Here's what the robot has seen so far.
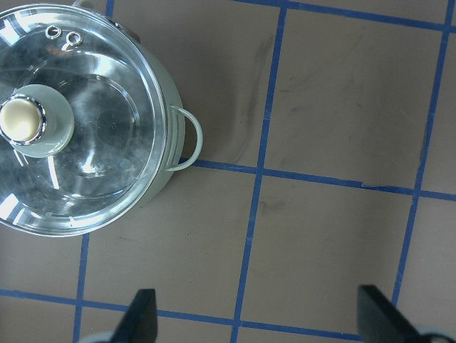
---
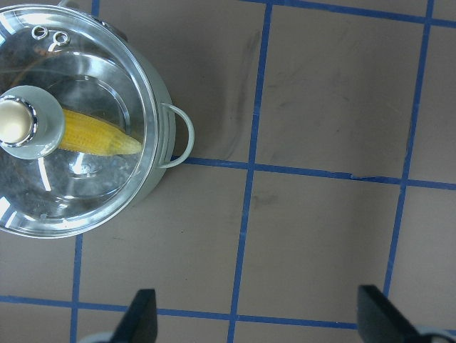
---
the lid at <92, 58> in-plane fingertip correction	Left: 174 millimeters, then up: 170 millimeters
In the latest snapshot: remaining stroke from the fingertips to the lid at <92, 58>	245 millimeters
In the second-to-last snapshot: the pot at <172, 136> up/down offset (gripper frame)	Up: 78 millimeters
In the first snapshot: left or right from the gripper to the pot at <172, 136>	Left
